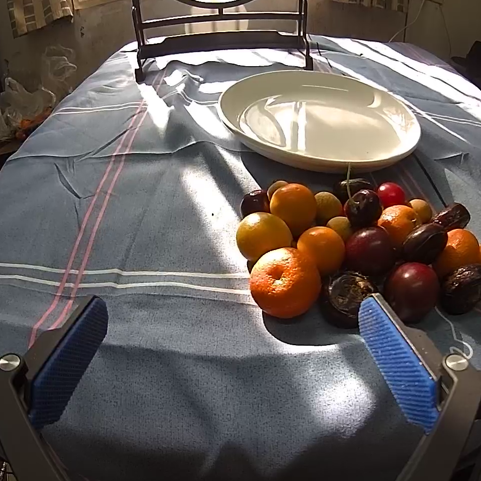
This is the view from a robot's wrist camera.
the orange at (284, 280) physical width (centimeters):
4.4
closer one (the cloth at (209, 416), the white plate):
cloth
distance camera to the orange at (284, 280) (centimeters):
18.1
